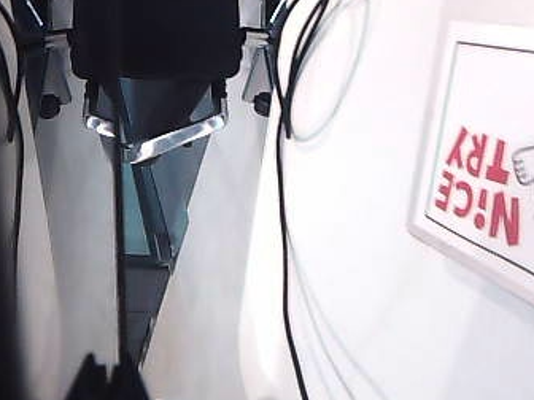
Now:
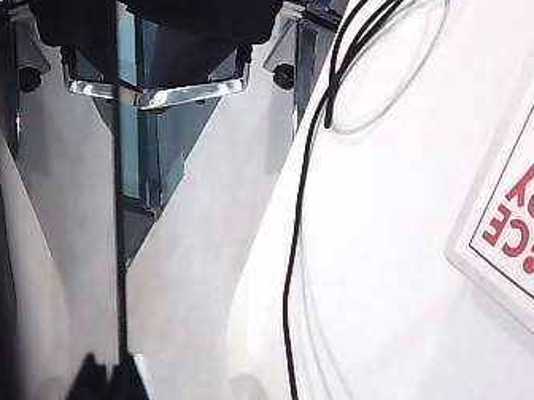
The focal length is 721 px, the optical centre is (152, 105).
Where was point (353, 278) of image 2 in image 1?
[339, 276]
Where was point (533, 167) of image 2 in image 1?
[463, 129]
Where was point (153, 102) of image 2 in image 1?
[141, 154]
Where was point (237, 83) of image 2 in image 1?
[218, 119]
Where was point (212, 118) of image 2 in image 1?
[204, 160]
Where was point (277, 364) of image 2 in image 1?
[290, 378]
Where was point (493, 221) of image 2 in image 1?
[441, 188]
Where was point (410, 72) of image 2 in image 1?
[349, 68]
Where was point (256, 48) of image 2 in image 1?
[229, 81]
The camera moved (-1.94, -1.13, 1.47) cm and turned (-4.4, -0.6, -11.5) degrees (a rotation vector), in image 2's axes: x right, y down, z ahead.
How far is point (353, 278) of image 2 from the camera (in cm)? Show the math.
Same point in image 1: (339, 276)
Lens distortion: small
Without the rotation = (339, 276) rotated by (4.4, 0.6, 11.5) degrees = (312, 253)
Parallax in x = 312 - 353 = -41 px
Pixels from centre = 312 - 152 = 160 px
Depth = (focal length * move right - pixels from centre * move ahead) / parallax = (721 * (-1.94) - 160 * 1.47) / (-41) = (-1398.74 - 235.2) / (-41) = -1633.94 / (-41) = 39.9 cm
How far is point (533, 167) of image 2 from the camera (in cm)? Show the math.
Same point in image 1: (463, 129)
Lens distortion: small
Without the rotation = (463, 129) rotated by (4.4, 0.6, 11.5) degrees = (465, 136)
Parallax in x = 465 - 533 = -68 px
Pixels from centre = 465 - 152 = 313 px
Depth = (focal length * move right - pixels from centre * move ahead) / parallax = (721 * (-1.94) - 313 * 1.47) / (-68) = (-1398.74 - 460.11) / (-68) = -1858.85 / (-68) = 27.3 cm
